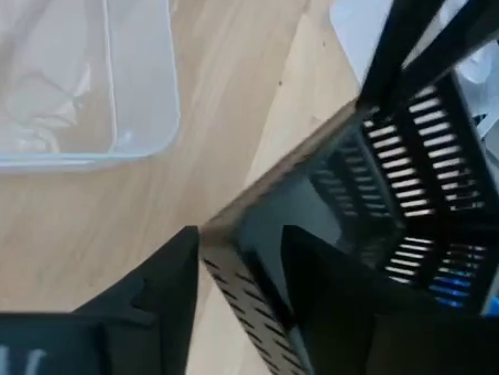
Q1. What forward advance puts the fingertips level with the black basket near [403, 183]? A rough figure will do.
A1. Approx. 0.10 m

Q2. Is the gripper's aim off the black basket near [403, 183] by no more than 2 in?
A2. No

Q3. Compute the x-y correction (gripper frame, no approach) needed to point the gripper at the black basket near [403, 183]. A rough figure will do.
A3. 0.11 m to the right and 0.02 m down

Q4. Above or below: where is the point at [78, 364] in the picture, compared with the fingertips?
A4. Below

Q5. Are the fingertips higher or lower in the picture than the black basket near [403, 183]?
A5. Lower

